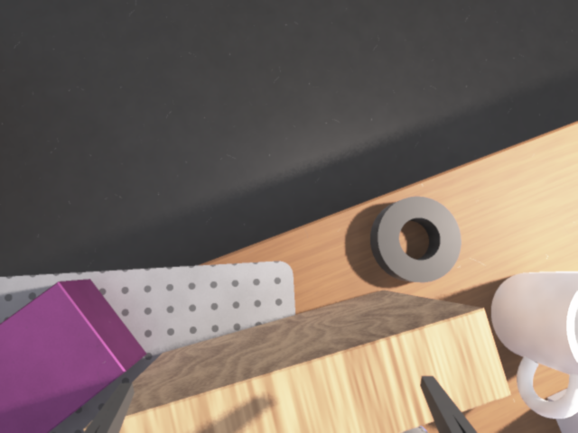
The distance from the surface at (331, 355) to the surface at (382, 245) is 5.5 inches.
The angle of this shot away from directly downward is 9 deg.
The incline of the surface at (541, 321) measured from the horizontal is 89 deg.
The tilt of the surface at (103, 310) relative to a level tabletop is 90 deg.
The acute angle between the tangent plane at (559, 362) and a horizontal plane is 89 deg.
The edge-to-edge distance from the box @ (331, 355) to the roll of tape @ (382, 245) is 0.5 inches.
